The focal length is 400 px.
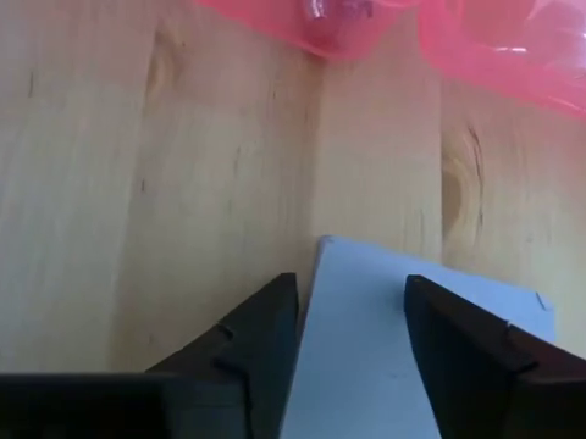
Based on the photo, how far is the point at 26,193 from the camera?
0.303ft

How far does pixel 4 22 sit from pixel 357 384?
123mm

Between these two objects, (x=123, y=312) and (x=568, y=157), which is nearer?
(x=123, y=312)

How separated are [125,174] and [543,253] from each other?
4.82 inches

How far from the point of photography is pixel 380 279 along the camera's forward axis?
0.105 metres

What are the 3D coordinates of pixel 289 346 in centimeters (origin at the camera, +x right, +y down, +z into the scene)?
(-0.1, 3.0, 9.2)

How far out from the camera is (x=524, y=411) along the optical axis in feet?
0.179

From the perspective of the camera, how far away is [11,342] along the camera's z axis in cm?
8.8

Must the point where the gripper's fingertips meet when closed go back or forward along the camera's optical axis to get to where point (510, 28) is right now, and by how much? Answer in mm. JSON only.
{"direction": "forward", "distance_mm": 21}

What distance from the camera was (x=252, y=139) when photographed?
0.344ft

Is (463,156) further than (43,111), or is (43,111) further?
(463,156)

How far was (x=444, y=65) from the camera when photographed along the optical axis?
121mm

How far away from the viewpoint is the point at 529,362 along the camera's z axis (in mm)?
58

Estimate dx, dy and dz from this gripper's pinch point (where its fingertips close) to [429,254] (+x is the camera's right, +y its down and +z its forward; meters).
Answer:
(0.022, -0.009, 0.002)

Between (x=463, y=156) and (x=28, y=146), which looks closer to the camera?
(x=28, y=146)

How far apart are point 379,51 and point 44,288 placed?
0.107 meters

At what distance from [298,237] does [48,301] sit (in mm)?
59

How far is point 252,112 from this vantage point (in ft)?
0.347

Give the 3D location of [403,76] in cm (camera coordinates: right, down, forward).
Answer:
(3.3, -4.3, 11.7)

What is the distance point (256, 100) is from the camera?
0.350 feet

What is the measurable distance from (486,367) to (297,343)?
0.046 metres

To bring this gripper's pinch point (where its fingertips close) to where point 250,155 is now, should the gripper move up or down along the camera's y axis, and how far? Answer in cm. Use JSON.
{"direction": "up", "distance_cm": 3.6}

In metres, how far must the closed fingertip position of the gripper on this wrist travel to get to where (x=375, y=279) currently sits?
0.007

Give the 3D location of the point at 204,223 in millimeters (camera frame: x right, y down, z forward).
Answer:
(-22, 1, 99)

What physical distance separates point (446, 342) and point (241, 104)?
0.076m
